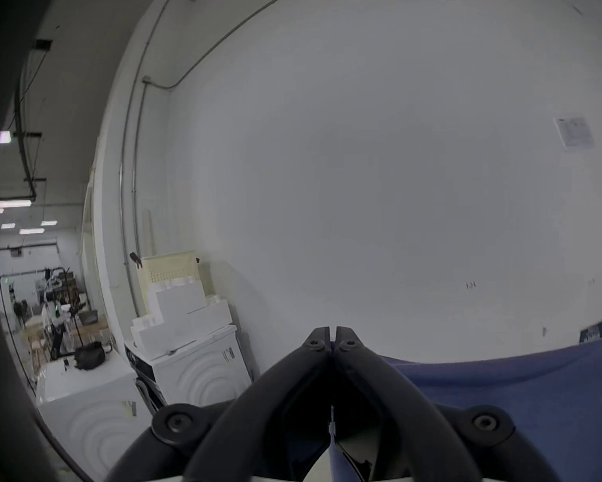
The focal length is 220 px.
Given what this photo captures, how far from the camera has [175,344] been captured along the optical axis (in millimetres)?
964

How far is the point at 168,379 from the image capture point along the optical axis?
82.7 centimetres

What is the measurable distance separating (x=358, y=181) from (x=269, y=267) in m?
0.645

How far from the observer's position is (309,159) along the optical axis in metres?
1.011

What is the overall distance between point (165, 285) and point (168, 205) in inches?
44.06

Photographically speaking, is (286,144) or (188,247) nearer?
(286,144)

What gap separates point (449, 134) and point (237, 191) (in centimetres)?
113.7

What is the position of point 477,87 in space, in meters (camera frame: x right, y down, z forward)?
(0.687, -0.624, 0.561)

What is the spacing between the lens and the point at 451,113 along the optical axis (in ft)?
2.123

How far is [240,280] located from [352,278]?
72.1 centimetres

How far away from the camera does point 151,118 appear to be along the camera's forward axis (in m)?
1.726

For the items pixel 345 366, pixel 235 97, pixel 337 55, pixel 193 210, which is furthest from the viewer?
pixel 193 210

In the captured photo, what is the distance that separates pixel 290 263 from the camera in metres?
1.126

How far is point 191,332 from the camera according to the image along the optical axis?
1066mm

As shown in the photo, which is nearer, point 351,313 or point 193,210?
point 351,313

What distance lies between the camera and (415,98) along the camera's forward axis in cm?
71.4

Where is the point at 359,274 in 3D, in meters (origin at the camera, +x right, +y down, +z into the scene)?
(0.247, 0.146, 0.933)

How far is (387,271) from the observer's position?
0.864m

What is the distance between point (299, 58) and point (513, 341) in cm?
175.0

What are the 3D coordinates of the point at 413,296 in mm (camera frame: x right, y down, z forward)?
(446, 232, 812)

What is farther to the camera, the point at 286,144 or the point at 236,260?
the point at 236,260

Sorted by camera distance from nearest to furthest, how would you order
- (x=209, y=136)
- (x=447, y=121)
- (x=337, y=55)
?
(x=447, y=121)
(x=337, y=55)
(x=209, y=136)

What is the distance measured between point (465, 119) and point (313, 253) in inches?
34.80
